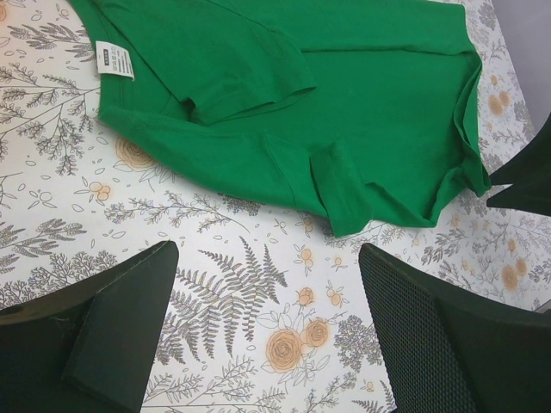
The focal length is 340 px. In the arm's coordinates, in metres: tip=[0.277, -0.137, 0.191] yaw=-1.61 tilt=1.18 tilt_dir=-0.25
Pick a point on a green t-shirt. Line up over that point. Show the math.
Green t-shirt: at (328, 107)
Where the gripper would land: (176, 273)
Gap right in the image ≈ 0.166 m
Gap up in the image ≈ 0.206 m
Image right, in the arm's axes = (cos(yaw), sin(yaw)) = (cos(-1.61), sin(-1.61)) = (-0.039, -0.999)
Image up, in the arm's axes = (-sin(yaw), cos(yaw)) = (0.999, -0.039)
Move = gap right * image right + gap up * image up = 0.166 * (-0.039, -0.999) + 0.206 * (0.999, -0.039) = (0.199, -0.174) m
Goal = tip + move = (0.277, -0.137) + (0.199, -0.174) = (0.476, -0.311) m
Distance to move = sqrt(0.199^2 + (-0.174)^2) = 0.264 m
Lined up before the move (within 0.02 m)? 0.264 >= 0.02, so no
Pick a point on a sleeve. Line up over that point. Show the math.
Sleeve: at (228, 64)
Where the gripper would land: (176, 273)
Gap right in the image ≈ 0.033 m
Gap up in the image ≈ 0.213 m
Image right, in the arm's axes = (cos(yaw), sin(yaw)) = (cos(-1.61), sin(-1.61)) = (-0.039, -0.999)
Image up, in the arm's axes = (-sin(yaw), cos(yaw)) = (0.999, -0.039)
Move = gap right * image right + gap up * image up = 0.033 * (-0.039, -0.999) + 0.213 * (0.999, -0.039) = (0.211, -0.041) m
Goal = tip + move = (0.277, -0.137) + (0.211, -0.041) = (0.488, -0.178) m
Distance to move = sqrt(0.211^2 + (-0.041)^2) = 0.215 m
Lined up before the move (within 0.02 m)? 0.215 >= 0.02, so no
